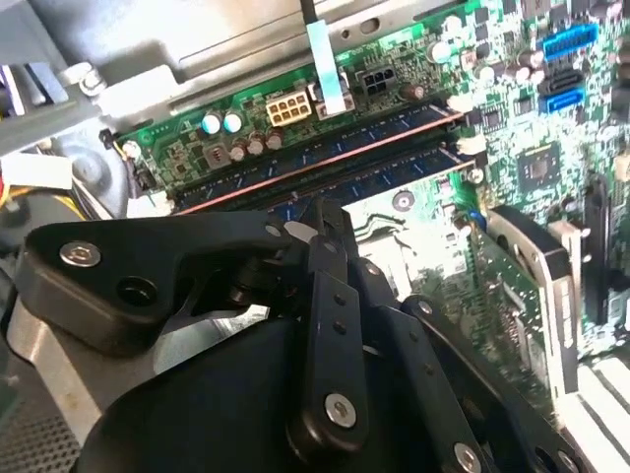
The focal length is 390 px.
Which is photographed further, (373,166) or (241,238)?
(373,166)

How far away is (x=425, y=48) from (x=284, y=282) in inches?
5.11

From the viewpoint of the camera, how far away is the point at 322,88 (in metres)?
0.161

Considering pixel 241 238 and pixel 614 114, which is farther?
pixel 614 114

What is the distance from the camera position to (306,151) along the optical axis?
7.03 inches

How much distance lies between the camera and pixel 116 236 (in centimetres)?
7.7

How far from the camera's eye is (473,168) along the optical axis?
202 mm

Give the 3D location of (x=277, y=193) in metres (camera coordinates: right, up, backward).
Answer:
(-0.018, 0.021, -0.196)

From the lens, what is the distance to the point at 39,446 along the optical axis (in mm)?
160

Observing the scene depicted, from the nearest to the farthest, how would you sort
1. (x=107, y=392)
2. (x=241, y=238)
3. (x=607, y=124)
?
(x=107, y=392) < (x=241, y=238) < (x=607, y=124)

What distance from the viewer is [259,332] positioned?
80 mm

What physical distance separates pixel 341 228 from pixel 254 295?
0.045 metres

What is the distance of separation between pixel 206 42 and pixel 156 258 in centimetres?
14.4

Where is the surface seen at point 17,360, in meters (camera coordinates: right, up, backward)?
(-0.055, -0.023, -0.071)

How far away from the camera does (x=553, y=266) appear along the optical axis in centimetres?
15.1

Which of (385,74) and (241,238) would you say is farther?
(385,74)

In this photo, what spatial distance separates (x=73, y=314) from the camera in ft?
0.208

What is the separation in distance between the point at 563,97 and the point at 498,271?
87mm

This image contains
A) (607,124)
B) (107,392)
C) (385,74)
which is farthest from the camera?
(607,124)

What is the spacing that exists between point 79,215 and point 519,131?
231 mm

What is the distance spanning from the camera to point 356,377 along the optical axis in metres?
0.071

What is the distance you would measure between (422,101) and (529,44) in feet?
0.173

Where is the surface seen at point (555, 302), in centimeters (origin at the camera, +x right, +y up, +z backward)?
(9.8, -2.7, -15.6)
